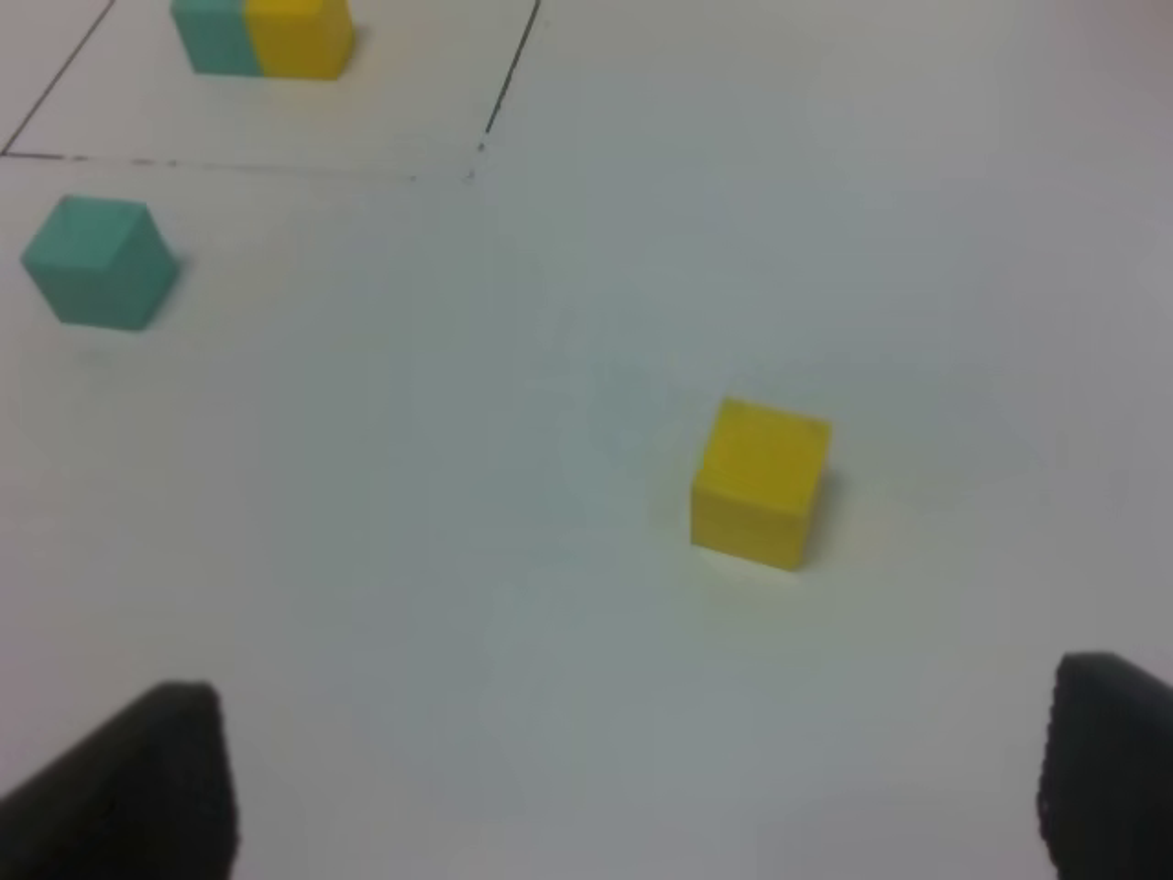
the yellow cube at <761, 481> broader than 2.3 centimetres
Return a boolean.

True

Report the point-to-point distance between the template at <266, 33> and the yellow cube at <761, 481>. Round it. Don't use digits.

Thirty-six centimetres.

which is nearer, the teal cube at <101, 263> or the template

The teal cube.

